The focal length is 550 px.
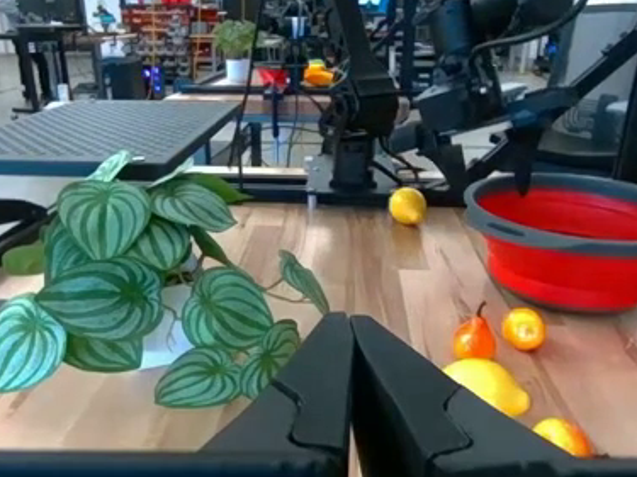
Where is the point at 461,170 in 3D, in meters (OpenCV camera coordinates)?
(0.161, -0.077, 0.634)

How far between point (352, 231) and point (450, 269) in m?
0.153

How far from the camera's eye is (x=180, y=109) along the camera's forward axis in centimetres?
68.3

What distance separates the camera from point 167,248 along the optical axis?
37.7 cm

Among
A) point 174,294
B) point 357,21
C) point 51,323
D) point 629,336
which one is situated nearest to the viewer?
point 51,323

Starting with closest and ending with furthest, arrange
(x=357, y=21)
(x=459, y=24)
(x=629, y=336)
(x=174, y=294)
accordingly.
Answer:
(x=174, y=294), (x=629, y=336), (x=459, y=24), (x=357, y=21)

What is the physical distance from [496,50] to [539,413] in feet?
1.152

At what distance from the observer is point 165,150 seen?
1.563ft

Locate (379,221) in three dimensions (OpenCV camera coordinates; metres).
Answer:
(0.081, -0.022, 0.747)

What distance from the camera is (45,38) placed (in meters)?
3.691

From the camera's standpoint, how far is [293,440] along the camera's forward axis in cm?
6.0

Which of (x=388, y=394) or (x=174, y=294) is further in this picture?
(x=174, y=294)

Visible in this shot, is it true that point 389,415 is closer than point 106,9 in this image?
Yes

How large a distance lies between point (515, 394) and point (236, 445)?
1.037ft

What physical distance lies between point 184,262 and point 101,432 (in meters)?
0.130

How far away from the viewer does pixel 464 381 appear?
34.3cm

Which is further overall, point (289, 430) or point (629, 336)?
point (629, 336)

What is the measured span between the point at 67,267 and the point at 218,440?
345mm

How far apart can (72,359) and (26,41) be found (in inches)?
158.76

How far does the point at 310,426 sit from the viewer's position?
6.3 centimetres

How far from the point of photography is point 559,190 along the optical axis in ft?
1.984

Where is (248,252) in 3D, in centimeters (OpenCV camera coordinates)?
(-8.2, 1.6, 64.3)

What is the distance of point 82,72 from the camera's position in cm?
400.9
